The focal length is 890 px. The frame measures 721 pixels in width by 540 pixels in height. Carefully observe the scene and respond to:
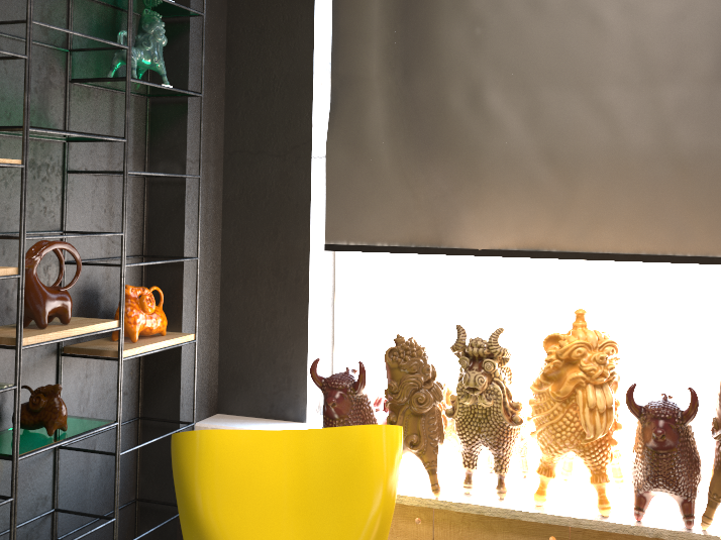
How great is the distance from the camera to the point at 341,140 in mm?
3797

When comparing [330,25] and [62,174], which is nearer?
[62,174]

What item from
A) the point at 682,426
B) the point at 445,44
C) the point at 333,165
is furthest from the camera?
the point at 333,165

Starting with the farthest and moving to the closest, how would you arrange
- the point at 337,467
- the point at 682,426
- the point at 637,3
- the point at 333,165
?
the point at 333,165 > the point at 637,3 > the point at 682,426 > the point at 337,467

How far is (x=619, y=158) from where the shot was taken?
11.1 ft

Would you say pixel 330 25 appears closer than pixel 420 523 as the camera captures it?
No

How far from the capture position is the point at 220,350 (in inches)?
161

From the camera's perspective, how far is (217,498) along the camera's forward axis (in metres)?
2.46

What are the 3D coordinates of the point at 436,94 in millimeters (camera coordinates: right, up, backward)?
(313, 721, -3611)

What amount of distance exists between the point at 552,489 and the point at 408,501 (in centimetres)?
51

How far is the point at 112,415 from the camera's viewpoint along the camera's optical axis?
371 centimetres

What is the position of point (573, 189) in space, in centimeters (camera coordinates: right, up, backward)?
(83, 31, -345)

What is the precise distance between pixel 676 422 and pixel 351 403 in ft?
3.48

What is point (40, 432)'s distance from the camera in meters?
3.13

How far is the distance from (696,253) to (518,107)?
881mm

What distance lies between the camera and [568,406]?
2.83 meters

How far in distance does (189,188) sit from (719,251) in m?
2.13

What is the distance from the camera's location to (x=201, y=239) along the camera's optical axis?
3.90 metres

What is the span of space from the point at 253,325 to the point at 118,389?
840mm

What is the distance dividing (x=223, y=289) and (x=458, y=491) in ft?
4.84

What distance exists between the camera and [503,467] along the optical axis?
304 centimetres

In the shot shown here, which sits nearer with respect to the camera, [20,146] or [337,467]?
[337,467]

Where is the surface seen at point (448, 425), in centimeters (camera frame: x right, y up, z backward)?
(32, -56, -333)
